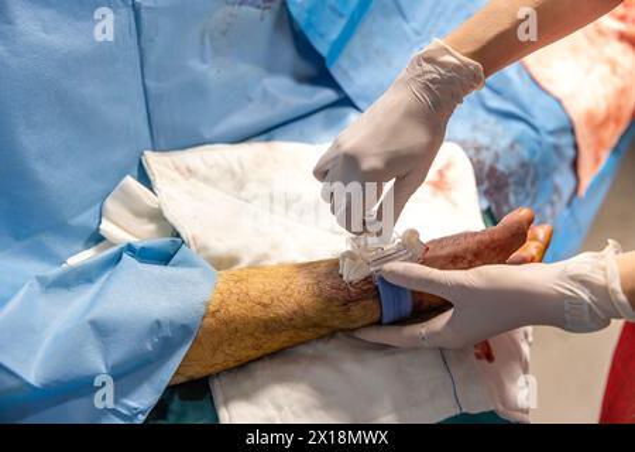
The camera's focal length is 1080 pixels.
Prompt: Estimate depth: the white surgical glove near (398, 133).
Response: 33.6 in.

